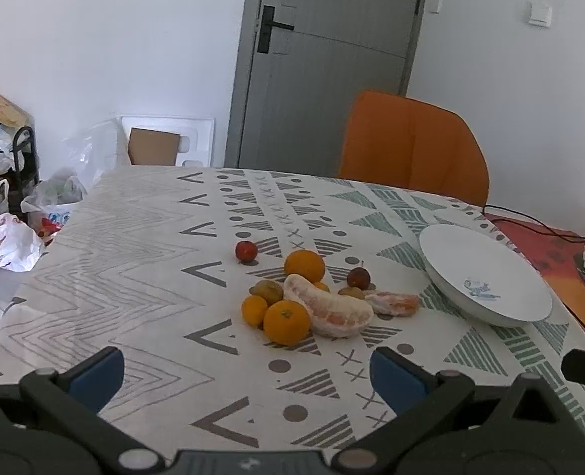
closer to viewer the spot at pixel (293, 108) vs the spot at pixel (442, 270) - The spot at pixel (442, 270)
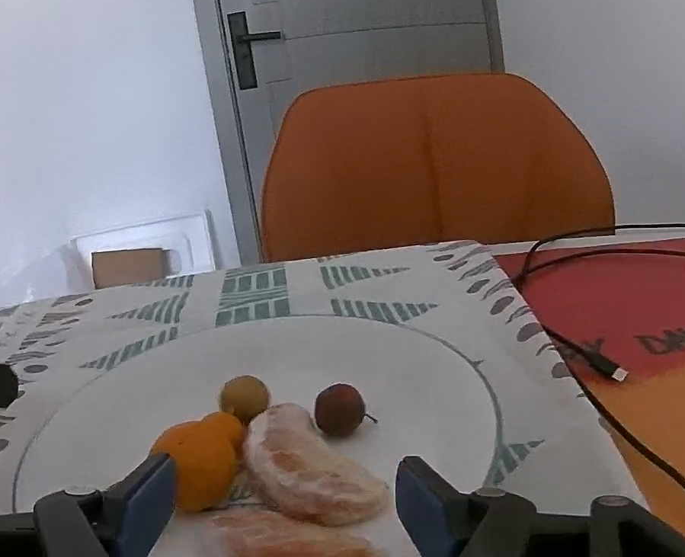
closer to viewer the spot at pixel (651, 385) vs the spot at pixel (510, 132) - The spot at pixel (651, 385)
